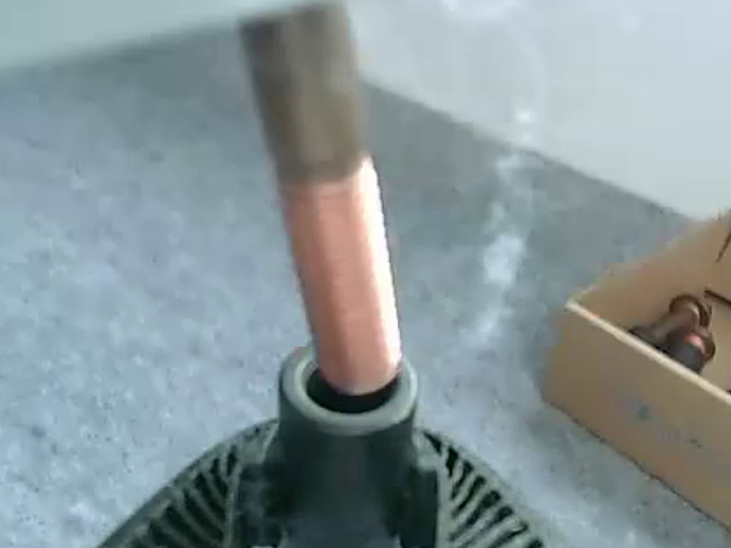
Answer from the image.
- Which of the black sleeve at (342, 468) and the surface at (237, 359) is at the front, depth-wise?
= black sleeve at (342, 468)
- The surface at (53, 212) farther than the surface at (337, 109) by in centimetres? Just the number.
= 37.4
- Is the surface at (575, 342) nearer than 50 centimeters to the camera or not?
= Yes.
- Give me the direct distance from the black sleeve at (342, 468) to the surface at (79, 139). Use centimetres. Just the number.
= 48.5
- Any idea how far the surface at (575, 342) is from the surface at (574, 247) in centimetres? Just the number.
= 14.9
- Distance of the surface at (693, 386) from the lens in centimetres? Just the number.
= 28.0
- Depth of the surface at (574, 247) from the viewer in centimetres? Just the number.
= 45.6
